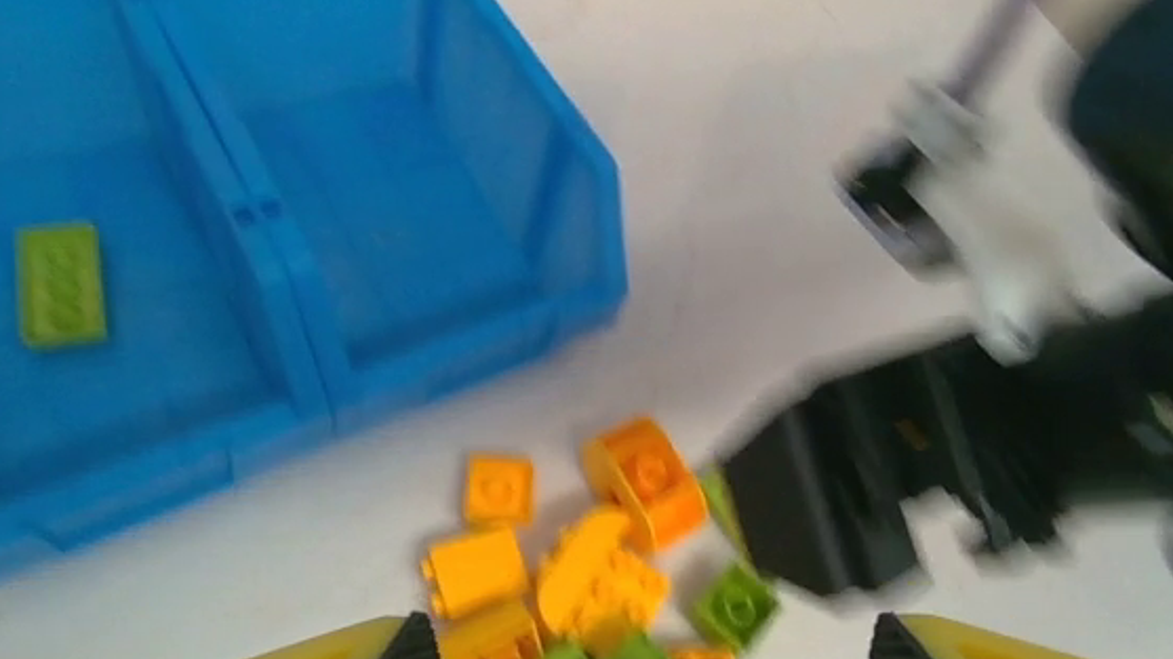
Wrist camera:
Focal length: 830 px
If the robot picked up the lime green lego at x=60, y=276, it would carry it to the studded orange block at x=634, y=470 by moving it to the right in the frame.
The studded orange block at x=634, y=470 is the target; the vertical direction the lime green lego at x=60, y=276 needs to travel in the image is down.
